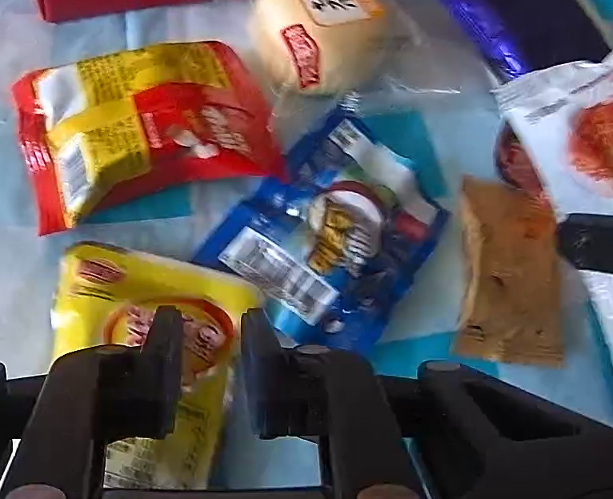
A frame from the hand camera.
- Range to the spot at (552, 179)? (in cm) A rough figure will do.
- About 17 centimetres.
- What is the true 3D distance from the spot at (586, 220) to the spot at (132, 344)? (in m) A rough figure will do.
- About 0.14 metres.
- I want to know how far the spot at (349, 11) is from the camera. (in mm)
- About 220 millimetres.
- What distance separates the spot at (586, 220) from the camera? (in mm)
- About 161 millimetres.
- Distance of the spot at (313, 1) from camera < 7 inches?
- No.
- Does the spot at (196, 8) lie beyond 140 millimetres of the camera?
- Yes.
